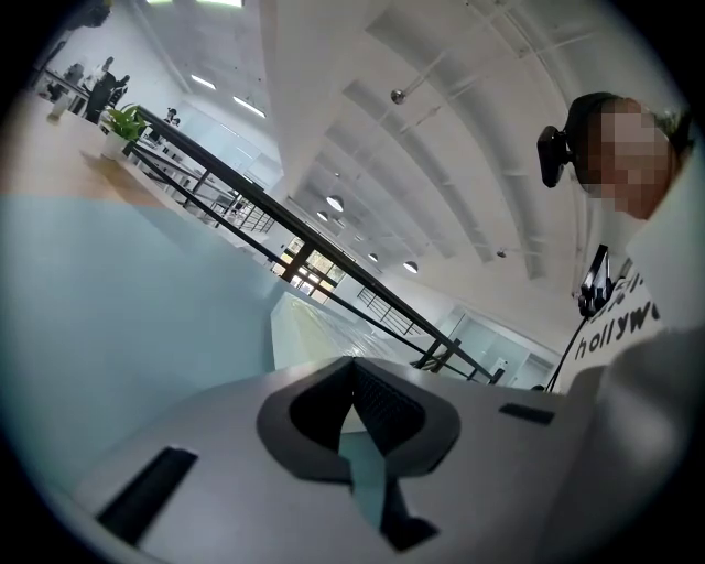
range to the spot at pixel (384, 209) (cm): 434
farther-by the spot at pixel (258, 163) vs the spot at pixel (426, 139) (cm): 147
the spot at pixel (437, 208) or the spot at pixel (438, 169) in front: spot at pixel (438, 169)
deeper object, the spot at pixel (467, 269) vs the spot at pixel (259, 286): spot at pixel (467, 269)
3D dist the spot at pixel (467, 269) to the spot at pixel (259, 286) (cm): 501
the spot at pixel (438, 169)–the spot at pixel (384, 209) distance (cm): 193
